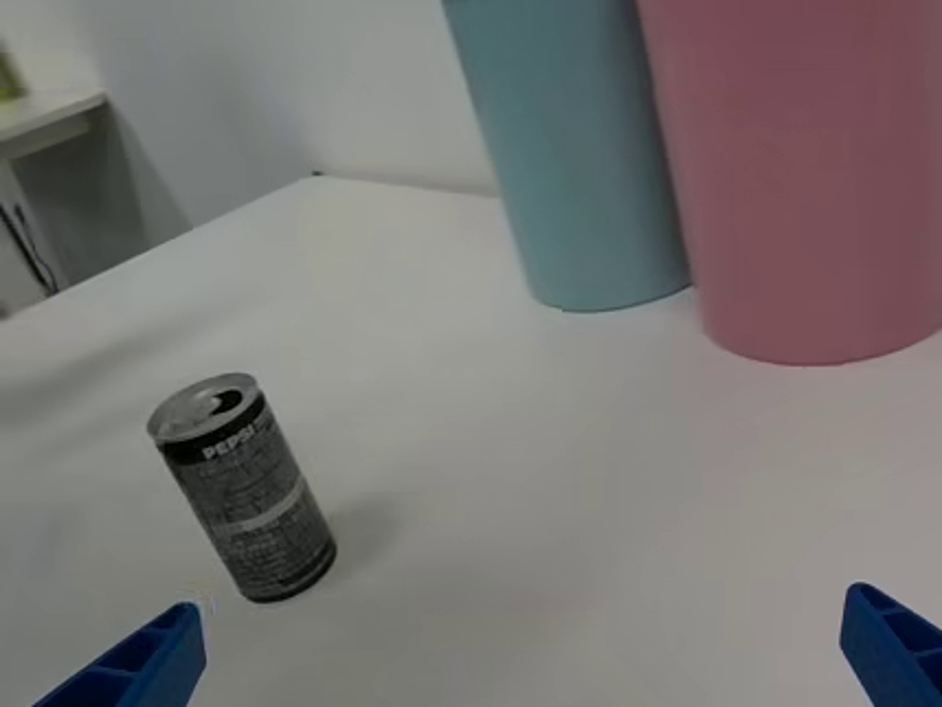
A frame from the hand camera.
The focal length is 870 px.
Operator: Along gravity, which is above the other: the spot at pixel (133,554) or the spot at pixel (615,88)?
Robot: spot at pixel (615,88)
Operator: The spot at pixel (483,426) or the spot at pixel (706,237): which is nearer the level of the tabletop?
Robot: spot at pixel (483,426)
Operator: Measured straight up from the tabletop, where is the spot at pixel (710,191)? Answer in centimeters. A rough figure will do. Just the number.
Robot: 10
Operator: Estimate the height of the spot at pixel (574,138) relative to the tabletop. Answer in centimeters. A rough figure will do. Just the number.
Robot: 12
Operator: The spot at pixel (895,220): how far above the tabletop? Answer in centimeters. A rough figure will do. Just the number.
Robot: 8
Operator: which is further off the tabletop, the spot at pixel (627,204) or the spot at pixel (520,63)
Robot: spot at pixel (520,63)
